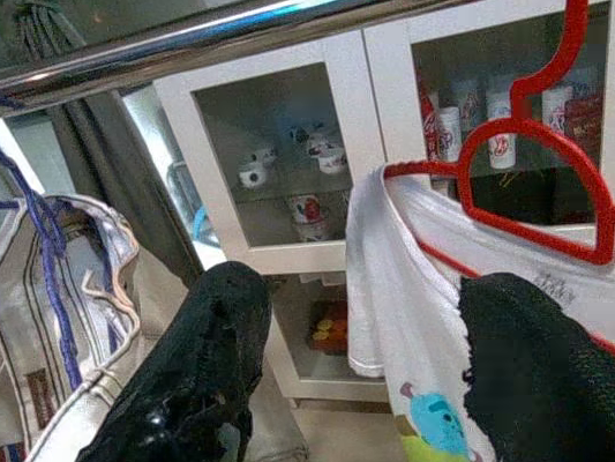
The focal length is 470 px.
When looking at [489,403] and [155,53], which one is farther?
[155,53]

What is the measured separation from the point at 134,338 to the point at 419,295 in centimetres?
18.0

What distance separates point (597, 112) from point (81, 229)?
2.160 ft

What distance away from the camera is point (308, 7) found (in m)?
0.20

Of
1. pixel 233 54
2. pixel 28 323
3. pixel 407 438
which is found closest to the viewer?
pixel 233 54

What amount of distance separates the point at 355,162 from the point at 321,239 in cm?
19.0

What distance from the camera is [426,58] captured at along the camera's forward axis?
66.3cm

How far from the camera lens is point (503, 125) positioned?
0.21 m

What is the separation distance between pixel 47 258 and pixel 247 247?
0.63 metres

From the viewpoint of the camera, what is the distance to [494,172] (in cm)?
72.3

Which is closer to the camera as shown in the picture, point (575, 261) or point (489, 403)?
point (489, 403)

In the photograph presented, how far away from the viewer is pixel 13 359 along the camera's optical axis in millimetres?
335

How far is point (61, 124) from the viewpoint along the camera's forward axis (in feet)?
3.95

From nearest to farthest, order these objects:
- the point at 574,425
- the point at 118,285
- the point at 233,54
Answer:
1. the point at 574,425
2. the point at 233,54
3. the point at 118,285

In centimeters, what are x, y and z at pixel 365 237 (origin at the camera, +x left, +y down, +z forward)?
(-4.4, 0.5, 35.5)

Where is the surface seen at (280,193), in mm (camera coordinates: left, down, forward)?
(49, -70, 883)

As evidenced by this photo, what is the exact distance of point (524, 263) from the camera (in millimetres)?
245

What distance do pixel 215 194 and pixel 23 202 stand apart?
556 mm

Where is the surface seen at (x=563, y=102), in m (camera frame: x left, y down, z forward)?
(-0.387, -0.195, 0.692)

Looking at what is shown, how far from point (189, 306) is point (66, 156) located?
1.32m

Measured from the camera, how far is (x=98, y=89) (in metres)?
0.23

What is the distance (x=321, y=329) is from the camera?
1119 millimetres
